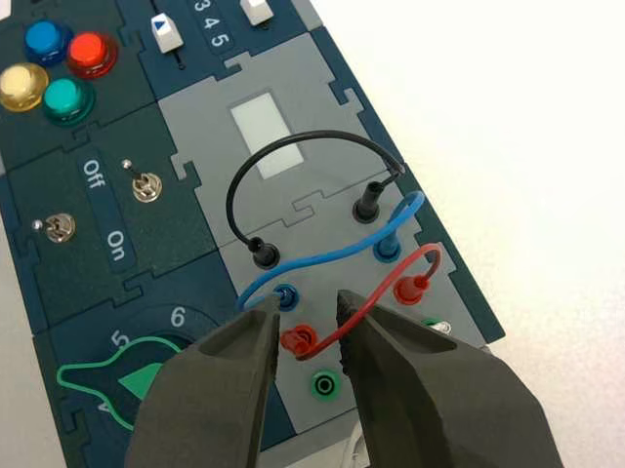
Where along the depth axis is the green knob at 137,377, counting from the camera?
Approx. 17.8 cm.
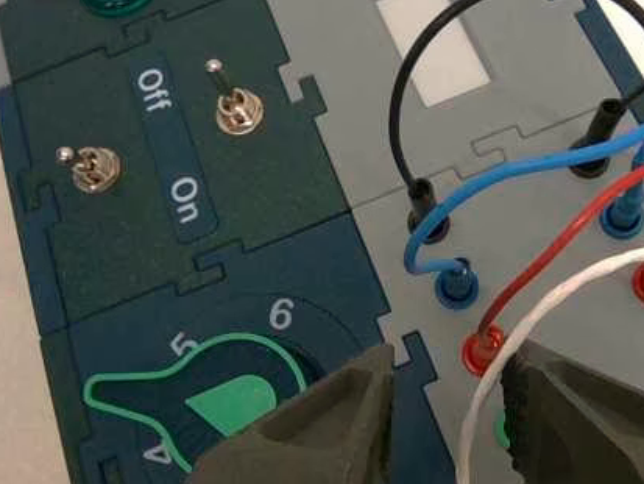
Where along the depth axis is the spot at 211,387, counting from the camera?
Approx. 18.5 cm.
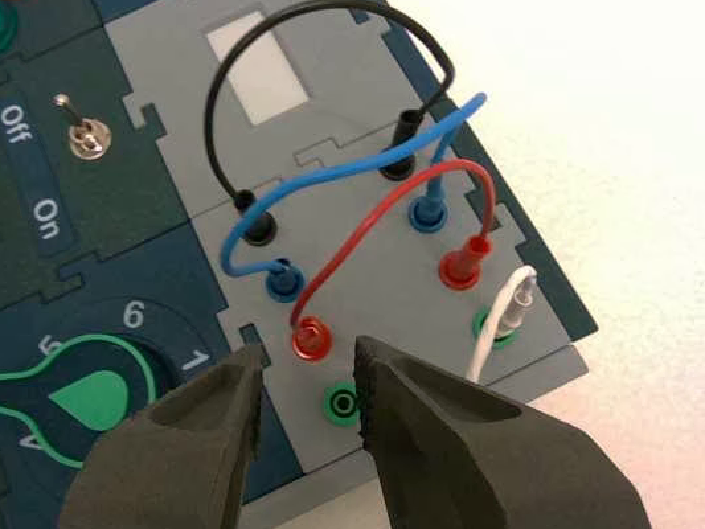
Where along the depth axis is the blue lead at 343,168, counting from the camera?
Approx. 11.4 cm.
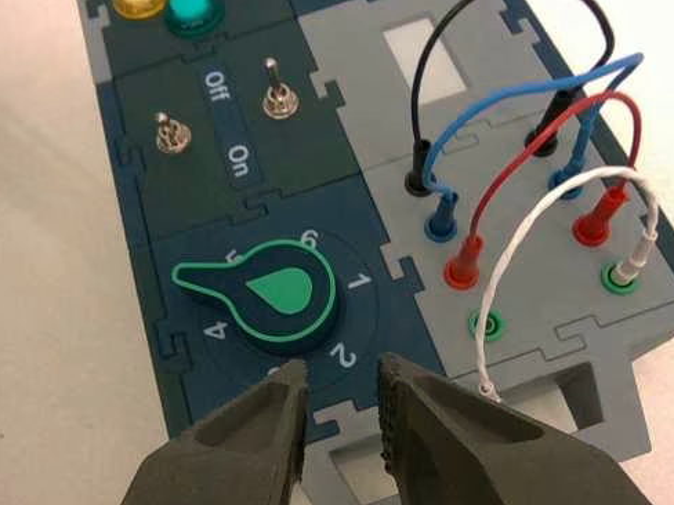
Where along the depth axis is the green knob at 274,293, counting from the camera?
Approx. 21.8 cm.
